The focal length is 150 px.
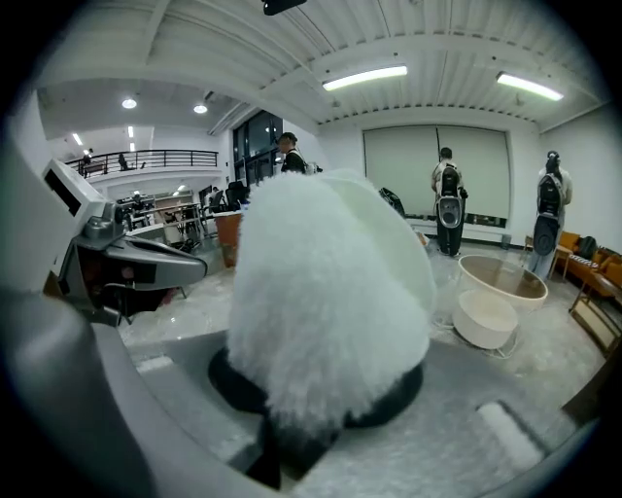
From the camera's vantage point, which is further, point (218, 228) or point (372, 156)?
point (372, 156)

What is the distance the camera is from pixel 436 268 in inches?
59.14

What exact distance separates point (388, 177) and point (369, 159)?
64.1 cm

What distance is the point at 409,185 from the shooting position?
2.880 m

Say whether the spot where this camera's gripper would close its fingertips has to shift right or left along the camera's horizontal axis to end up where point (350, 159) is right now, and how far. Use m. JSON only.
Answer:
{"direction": "right", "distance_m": 0.869}

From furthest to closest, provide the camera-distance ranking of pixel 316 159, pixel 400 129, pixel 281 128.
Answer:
1. pixel 281 128
2. pixel 316 159
3. pixel 400 129

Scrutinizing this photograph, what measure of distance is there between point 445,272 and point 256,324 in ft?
6.801

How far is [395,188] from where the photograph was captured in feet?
10.088

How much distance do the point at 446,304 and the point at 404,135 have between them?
3.527m

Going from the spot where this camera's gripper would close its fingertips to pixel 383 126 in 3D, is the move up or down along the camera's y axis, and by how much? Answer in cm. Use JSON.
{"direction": "up", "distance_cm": 277.4}

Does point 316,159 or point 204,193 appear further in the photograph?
point 204,193

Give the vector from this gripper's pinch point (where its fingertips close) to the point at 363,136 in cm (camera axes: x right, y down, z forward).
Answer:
(120.7, -271.0, 294.1)

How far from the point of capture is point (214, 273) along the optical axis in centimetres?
175.1

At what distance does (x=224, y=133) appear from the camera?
18.025 feet

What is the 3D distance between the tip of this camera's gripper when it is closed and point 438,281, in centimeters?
176.4

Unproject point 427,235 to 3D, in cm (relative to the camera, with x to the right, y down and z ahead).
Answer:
(250.6, -20.3, 283.4)

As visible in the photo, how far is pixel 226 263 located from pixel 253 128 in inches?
239.61

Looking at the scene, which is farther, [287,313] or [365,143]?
[365,143]

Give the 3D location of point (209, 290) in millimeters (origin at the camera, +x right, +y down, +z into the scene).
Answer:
(-1147, 494, 1368)

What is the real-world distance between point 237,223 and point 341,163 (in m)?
2.939

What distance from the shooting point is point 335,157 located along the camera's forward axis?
340.9cm

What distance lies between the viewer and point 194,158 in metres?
5.181

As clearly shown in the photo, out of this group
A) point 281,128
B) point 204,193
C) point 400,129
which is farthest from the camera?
point 204,193

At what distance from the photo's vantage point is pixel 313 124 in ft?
10.060

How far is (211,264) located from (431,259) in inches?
121.50

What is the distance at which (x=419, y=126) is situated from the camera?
7.665 ft

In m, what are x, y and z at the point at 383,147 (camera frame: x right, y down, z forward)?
(1.606, -2.293, 2.916)
